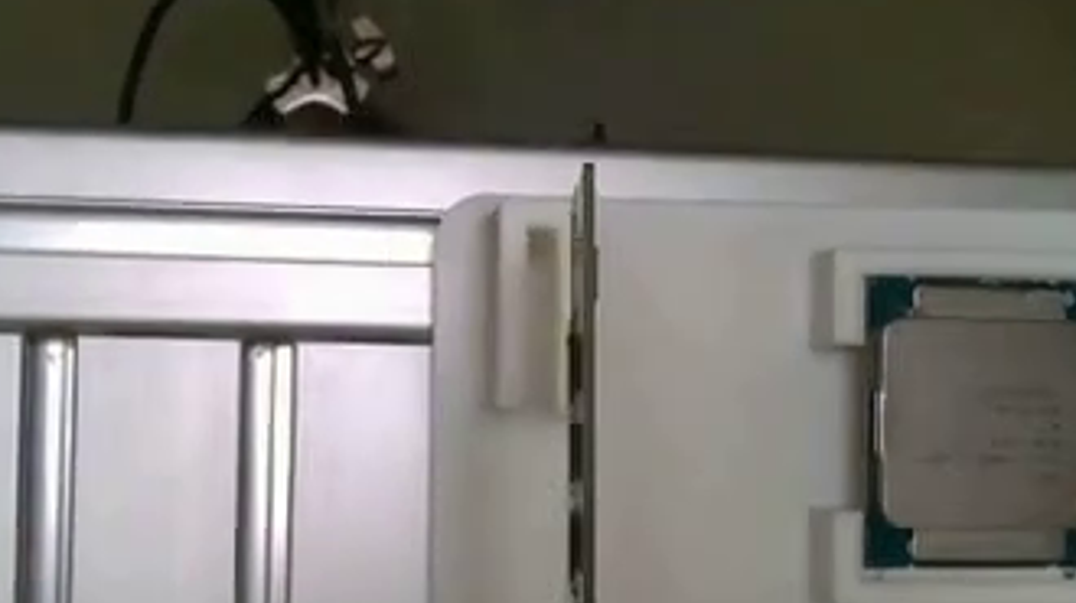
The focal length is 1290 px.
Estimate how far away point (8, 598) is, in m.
0.232
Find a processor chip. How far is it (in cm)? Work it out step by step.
Position in the image: (992, 435)
Edge pixels: (987, 281), (987, 565)
Apparent span = 565 − 281 = 284 px
Actual span ≈ 5.0 cm
Depth = focal length × actual span ÷ apparent span = 1290 × 5.0 ÷ 284 = 22.7 cm
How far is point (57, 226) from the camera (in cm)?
23.5
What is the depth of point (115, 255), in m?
0.235
